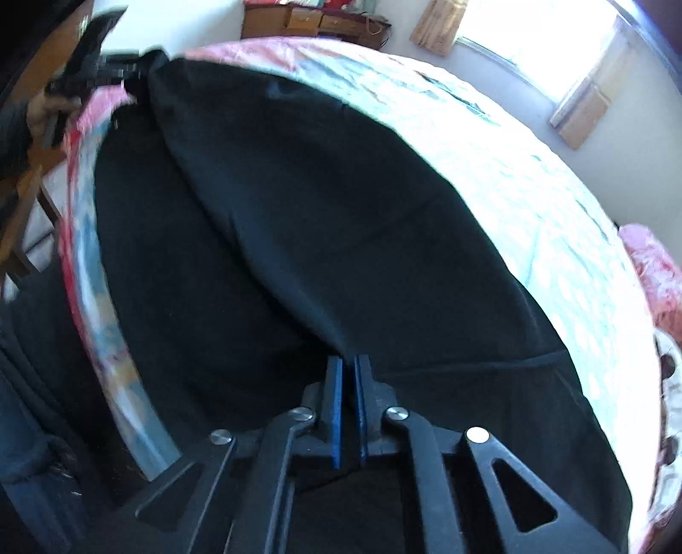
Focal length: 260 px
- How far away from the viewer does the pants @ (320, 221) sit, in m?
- Roughly 0.157 m
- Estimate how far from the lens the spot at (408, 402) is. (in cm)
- Roughly 11.7 cm
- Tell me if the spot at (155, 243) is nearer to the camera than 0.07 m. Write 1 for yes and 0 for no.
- 0
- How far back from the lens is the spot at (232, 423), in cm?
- Roughly 9.5 cm
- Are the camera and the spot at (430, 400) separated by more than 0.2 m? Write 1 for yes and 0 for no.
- 0
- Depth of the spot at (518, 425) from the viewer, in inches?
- Roughly 5.0 in
